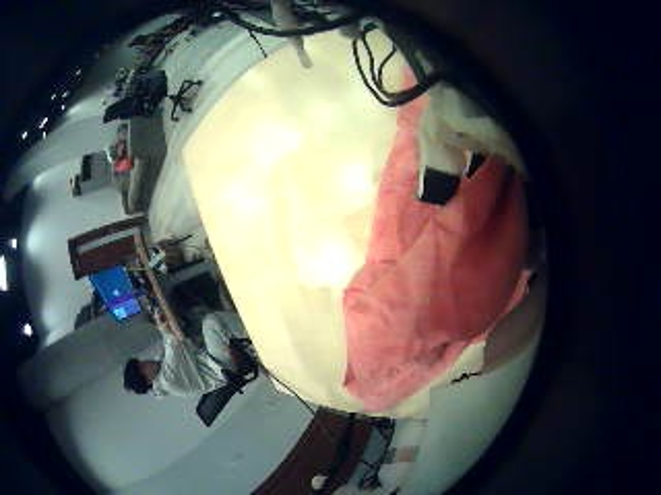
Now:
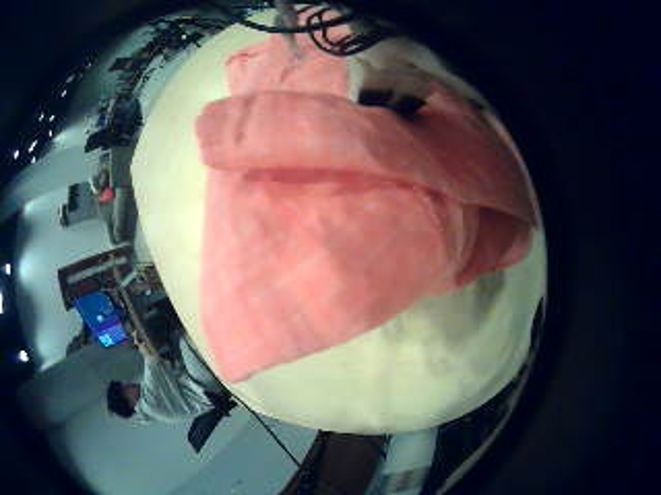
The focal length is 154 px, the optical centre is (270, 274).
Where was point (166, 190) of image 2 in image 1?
[267, 211]
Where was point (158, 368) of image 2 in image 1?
[179, 347]
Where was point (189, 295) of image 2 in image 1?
[269, 308]
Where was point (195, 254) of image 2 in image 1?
[298, 284]
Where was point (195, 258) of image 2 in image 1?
[296, 286]
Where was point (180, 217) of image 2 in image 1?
[288, 247]
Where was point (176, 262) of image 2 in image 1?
[264, 279]
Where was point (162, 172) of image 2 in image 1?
[261, 187]
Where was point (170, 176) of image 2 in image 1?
[279, 200]
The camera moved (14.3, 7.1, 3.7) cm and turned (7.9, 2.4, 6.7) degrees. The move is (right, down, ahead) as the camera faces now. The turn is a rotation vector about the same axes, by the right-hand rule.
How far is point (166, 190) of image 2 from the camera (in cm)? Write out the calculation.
In image 1: (267, 211)
Lens distortion: too large to triangulate
Depth: about 19.8 cm
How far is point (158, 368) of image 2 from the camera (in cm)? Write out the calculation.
In image 1: (179, 347)
Lens distortion: too large to triangulate
Depth: about 74.7 cm
